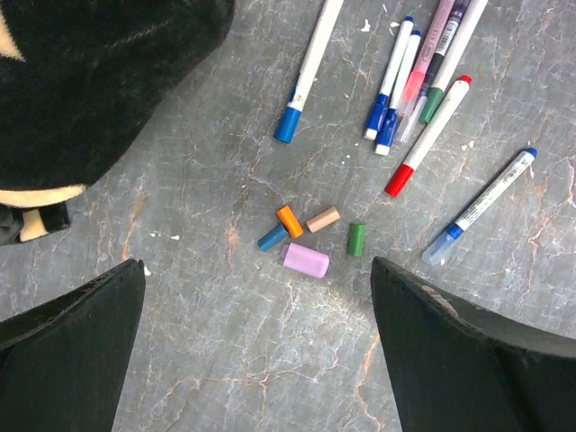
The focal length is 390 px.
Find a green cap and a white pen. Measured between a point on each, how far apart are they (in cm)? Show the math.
Green cap: at (356, 240), depth: about 36.0 cm
White pen: at (436, 252), depth: about 35.7 cm
Difference in the image plane: about 7.3 cm
Depth difference = 36.0 - 35.7 = 0.3 cm
Straight-line distance = sqrt(difference in the image plane^2 + depth difference^2) = sqrt(7.3^2 + 0.3^2) = 7.3 cm
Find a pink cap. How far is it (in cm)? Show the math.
Location: (303, 260)
Edges: (282, 252), (327, 267)
Size in the image = sqrt((327 - 282)^2 + (267 - 252)^2) = 47 px
True size: about 4.4 cm
Depth = focal length * true size / size in the image = 390 * 4.4 / 47 = 36.5 cm
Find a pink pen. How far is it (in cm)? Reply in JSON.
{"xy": [415, 81], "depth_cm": 33.8}
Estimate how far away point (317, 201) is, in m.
0.37
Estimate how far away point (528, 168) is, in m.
0.35
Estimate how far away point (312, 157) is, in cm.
36.8
